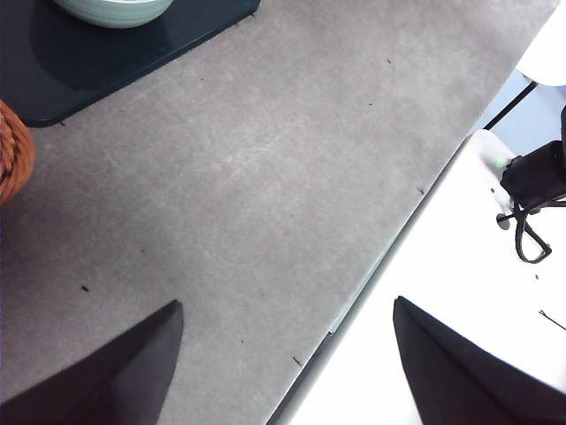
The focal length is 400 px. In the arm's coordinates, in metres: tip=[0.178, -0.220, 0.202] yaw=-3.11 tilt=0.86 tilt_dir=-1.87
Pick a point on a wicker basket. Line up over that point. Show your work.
Wicker basket: at (16, 142)
Spot straight below the gripper: (198, 361)
Error right in the image ≈ -0.119 m
Error up in the image ≈ 0.102 m
Image right, in the arm's axes = (cos(yaw), sin(yaw)) = (cos(-3.11), sin(-3.11)) = (-1.000, -0.032)
Image up, in the arm's axes = (-sin(yaw), cos(yaw)) = (0.032, -1.000)
Move = error right · image right + error up · image up = -0.119 · (-1.000, -0.032) + 0.102 · (0.032, -1.000) = (0.122, -0.098) m
New position = tip + move = (0.178, -0.220) + (0.122, -0.098) = (0.300, -0.318) m
Distance to move = √(0.122² + (-0.098)²) = 0.156 m
Lined up to begin with (within 0.02 m)? 0.156 ≥ 0.02, so no
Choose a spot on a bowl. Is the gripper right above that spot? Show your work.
Bowl: at (110, 13)
Spot straight below the gripper: (198, 361)
Error right in the image ≈ -0.093 m
Error up in the image ≈ 0.227 m
Image right, in the arm's axes = (cos(yaw), sin(yaw)) = (cos(-3.11), sin(-3.11)) = (-1.000, -0.032)
Image up, in the arm's axes = (-sin(yaw), cos(yaw)) = (0.032, -1.000)
Move = error right · image right + error up · image up = -0.093 · (-1.000, -0.032) + 0.227 · (0.032, -1.000) = (0.100, -0.224) m
New position = tip + move = (0.178, -0.220) + (0.100, -0.224) = (0.278, -0.444) m
Distance to move = √(0.100² + (-0.224)²) = 0.245 m
Lined up (within 0.02 m)? 0.245 ≥ 0.02, so no
